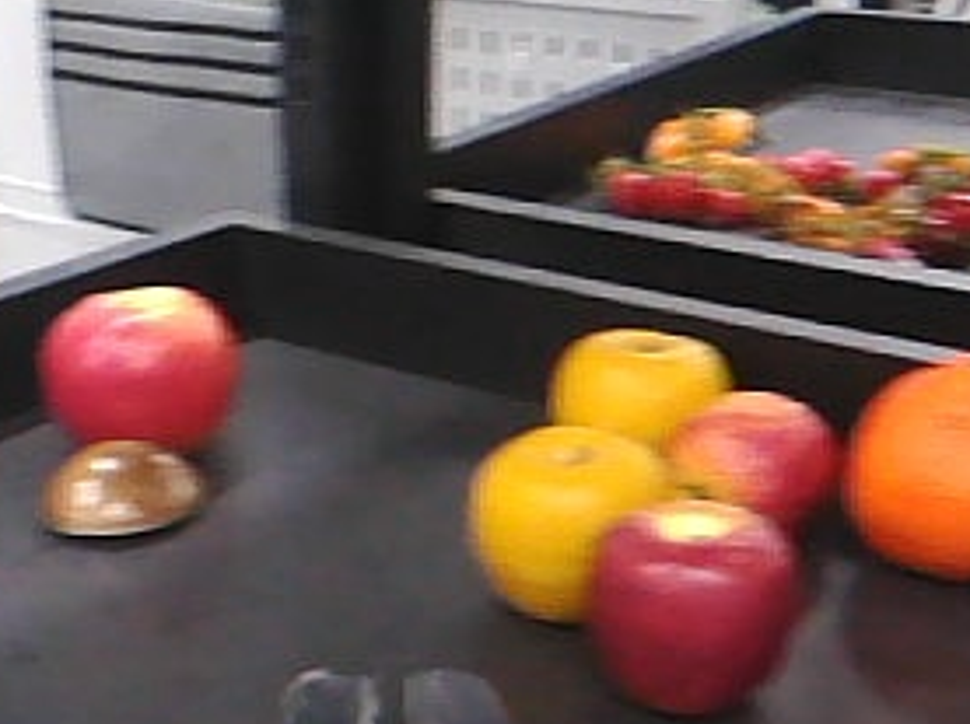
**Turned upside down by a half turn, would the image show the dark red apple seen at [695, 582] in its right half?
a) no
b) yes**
a

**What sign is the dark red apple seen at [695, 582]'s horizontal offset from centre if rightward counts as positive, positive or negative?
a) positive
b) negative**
a

